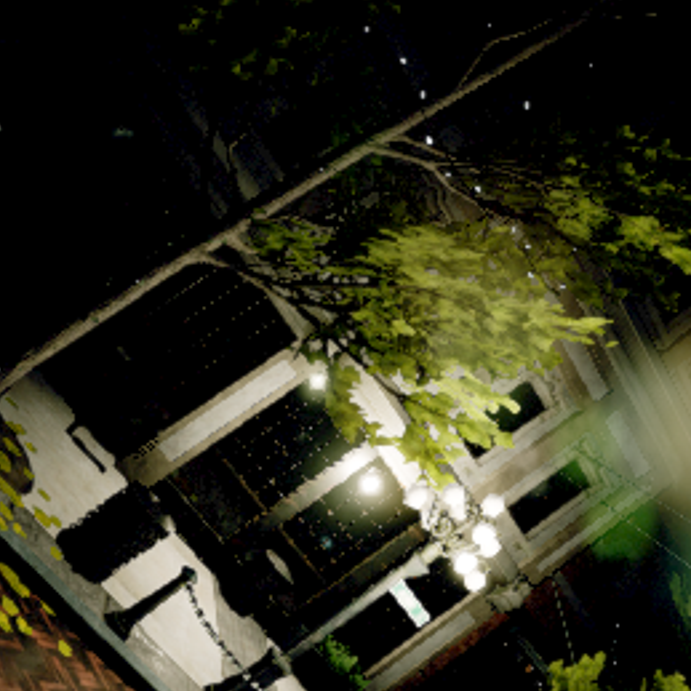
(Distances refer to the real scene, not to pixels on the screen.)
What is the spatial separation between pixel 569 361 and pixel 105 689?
27.0ft

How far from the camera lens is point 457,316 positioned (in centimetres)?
749

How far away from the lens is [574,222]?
322 inches

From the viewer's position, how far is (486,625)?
1386 cm

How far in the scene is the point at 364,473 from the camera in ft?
41.9

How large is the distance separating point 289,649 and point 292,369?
4.44 meters

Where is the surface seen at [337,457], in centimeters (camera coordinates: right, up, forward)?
(-5, -167, 1265)

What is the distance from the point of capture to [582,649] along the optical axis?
14292 mm

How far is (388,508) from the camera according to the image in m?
12.9

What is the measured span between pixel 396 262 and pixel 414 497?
115 inches

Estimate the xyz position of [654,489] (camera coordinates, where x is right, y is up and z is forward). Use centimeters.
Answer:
(522, -239, 1351)

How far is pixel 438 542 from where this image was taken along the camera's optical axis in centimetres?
879

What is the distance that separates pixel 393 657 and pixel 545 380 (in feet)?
16.5

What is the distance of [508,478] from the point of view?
13.0 m

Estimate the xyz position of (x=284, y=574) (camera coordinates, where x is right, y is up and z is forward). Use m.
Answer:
(-0.80, -3.25, 12.00)

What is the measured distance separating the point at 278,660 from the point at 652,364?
24.7 feet

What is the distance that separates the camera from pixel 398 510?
42.5 ft

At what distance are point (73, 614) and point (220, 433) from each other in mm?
4690
